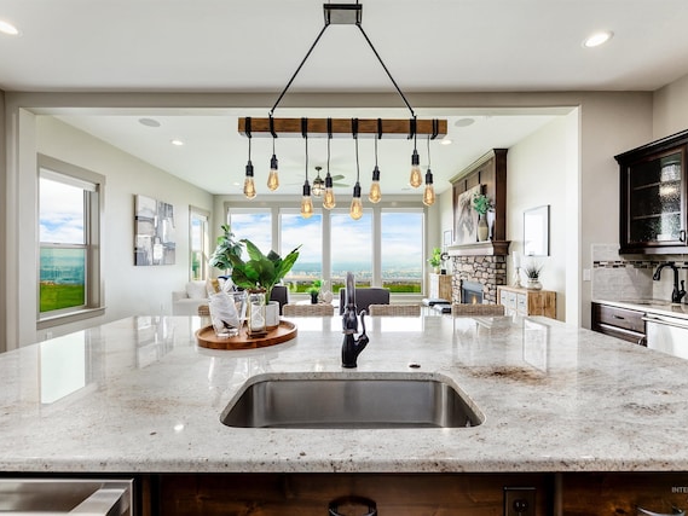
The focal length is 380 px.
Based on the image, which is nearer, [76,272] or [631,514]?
[631,514]

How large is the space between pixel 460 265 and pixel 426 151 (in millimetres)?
2537

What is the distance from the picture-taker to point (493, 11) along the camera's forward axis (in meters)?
2.22

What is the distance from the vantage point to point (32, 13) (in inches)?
88.4

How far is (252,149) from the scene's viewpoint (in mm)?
5022

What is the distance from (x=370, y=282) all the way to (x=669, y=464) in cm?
820

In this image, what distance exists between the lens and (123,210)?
5.21 m

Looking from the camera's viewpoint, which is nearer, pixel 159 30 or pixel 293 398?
pixel 293 398

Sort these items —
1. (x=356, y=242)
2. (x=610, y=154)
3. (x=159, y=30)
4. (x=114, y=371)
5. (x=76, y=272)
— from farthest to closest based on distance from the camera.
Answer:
(x=356, y=242) > (x=76, y=272) > (x=610, y=154) > (x=159, y=30) > (x=114, y=371)

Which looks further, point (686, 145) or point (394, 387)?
point (686, 145)

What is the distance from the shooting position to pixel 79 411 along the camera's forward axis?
916 millimetres

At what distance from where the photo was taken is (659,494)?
76cm

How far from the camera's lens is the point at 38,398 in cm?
100

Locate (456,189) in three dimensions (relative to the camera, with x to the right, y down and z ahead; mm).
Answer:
(2025, -1240, 6765)

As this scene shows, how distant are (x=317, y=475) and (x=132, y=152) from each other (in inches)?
225

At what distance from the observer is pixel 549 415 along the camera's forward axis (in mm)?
887

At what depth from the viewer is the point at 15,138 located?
10.8 ft

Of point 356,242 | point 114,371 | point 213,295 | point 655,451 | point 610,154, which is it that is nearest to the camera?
point 655,451

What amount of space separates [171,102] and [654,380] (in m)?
3.72

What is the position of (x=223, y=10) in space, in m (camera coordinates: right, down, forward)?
(-0.71, -1.46, 2.22)

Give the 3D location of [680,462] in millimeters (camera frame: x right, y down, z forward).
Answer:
(630, 383, 705)

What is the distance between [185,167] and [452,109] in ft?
14.8

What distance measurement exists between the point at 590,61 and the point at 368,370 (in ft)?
9.64
